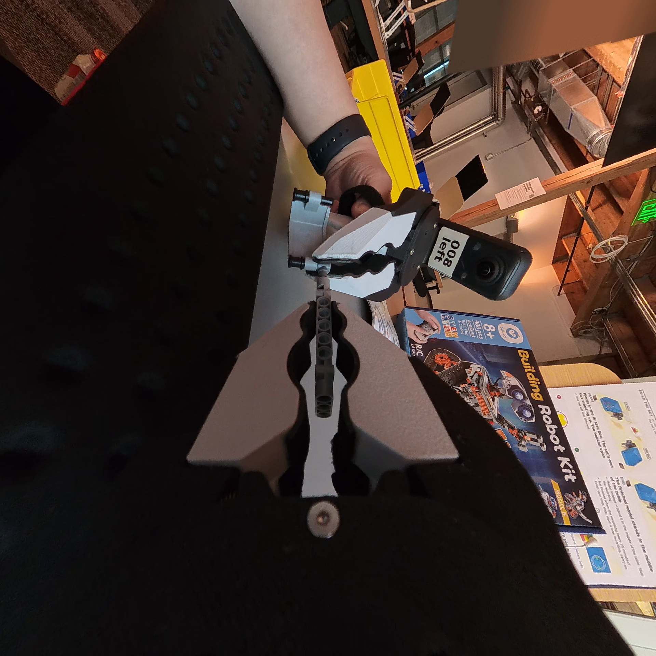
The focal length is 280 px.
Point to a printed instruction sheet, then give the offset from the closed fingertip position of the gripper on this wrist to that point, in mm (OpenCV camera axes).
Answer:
(610, 479), offset (453, 255, 286)

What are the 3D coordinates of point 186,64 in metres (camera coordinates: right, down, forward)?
(-0.078, -0.145, 0.151)

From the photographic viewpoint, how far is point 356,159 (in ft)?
0.827

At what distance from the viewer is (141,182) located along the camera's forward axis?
4.39 inches

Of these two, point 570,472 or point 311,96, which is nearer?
point 311,96

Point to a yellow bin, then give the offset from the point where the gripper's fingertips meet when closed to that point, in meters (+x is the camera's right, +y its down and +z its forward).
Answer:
[383, 117], offset (0.078, -0.278, 0.228)

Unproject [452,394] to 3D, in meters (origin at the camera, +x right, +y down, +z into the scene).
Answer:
(0.037, 0.019, 0.081)

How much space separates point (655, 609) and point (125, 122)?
485.2 cm

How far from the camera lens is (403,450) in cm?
6.6

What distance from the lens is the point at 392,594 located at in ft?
0.137

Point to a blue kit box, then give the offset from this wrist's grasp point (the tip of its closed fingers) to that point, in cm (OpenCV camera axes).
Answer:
[497,390], offset (26.3, 11.0, 27.2)

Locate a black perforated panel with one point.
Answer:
(142, 213)

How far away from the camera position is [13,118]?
10.4 centimetres

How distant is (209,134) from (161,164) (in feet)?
0.163

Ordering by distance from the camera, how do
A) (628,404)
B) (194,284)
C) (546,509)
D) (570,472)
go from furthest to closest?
(628,404) > (570,472) > (194,284) > (546,509)

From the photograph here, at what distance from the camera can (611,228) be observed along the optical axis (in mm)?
4335

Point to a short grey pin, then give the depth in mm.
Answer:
(321,278), 153 mm

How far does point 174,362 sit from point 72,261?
44 millimetres

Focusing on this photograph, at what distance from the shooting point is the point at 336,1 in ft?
3.925

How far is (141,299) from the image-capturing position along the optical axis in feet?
0.331

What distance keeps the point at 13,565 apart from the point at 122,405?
3.9 cm

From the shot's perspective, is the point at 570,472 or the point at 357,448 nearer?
the point at 357,448
